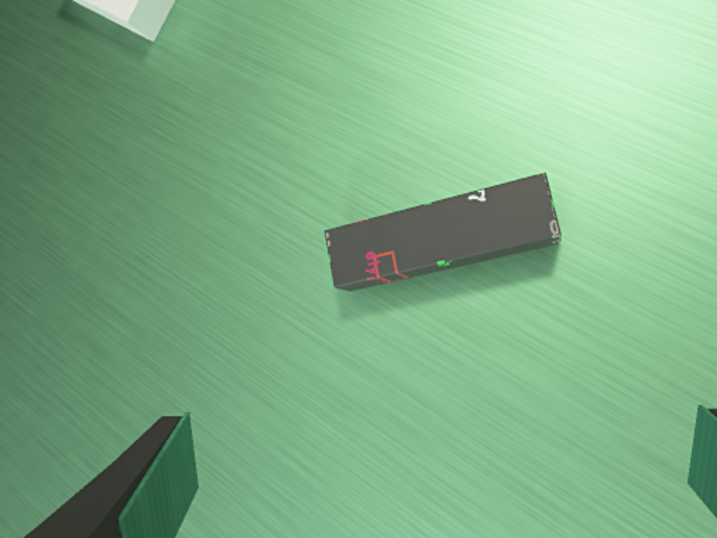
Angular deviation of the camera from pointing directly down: 20°
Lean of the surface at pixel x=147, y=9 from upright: 0°
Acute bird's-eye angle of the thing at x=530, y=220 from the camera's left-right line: 11°
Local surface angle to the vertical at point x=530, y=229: 90°
